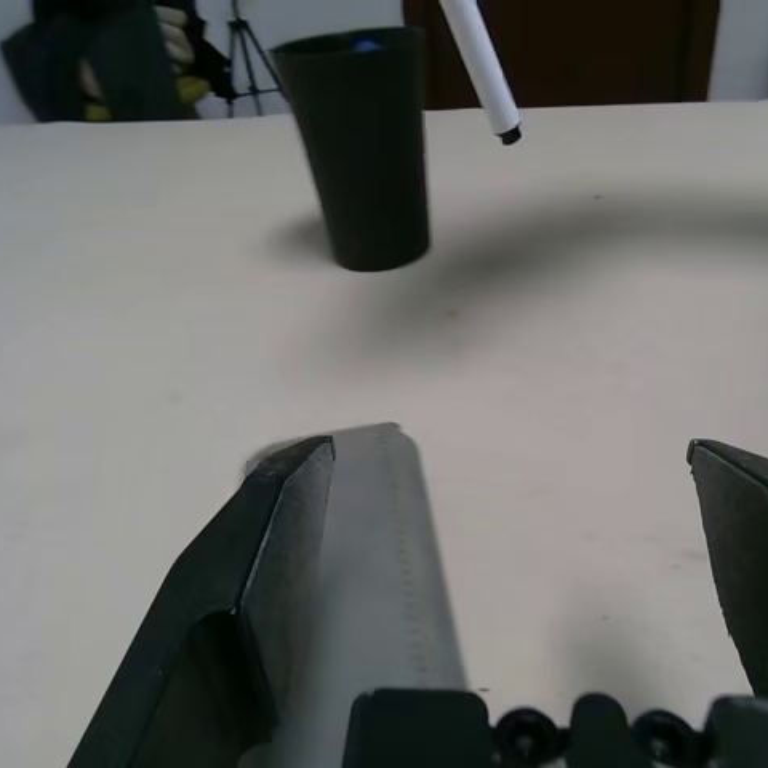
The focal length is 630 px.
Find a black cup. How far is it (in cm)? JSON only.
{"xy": [364, 152], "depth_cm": 31.3}
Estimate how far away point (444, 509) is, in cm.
20.9
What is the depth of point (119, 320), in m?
0.34
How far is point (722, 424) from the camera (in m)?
0.23
